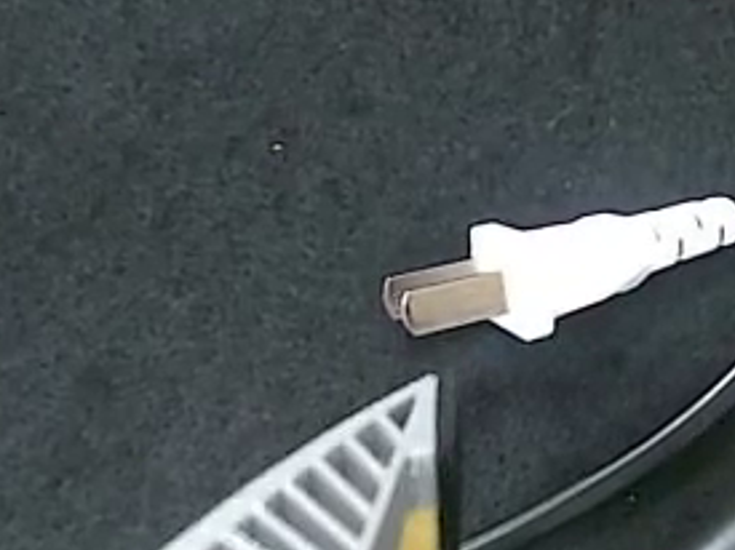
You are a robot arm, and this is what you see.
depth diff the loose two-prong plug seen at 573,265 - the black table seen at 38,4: -2.8 centimeters
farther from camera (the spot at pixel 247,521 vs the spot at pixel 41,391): The spot at pixel 41,391
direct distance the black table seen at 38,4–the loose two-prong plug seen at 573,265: 9.4 centimeters
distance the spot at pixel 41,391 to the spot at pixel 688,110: 10.5 centimeters
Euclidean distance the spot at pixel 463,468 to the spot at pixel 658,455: 2.9 centimeters
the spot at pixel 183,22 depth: 19.3 centimeters
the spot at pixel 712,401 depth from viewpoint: 17.6 centimeters
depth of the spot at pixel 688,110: 18.5 centimeters
